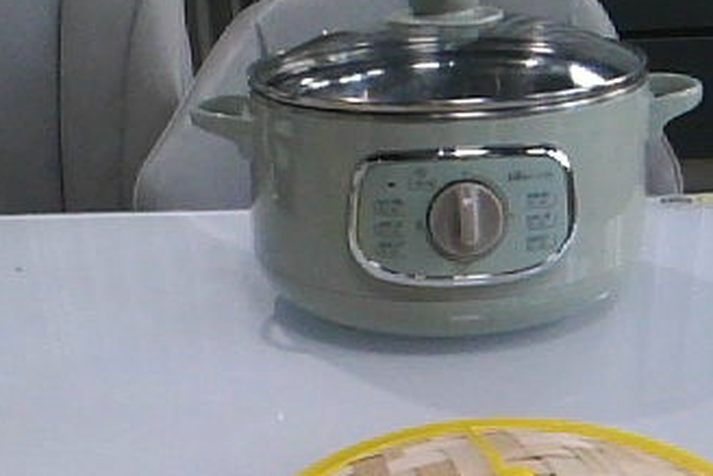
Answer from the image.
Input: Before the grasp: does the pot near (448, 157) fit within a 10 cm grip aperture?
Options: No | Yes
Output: No
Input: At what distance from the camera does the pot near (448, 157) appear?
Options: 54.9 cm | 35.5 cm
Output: 54.9 cm
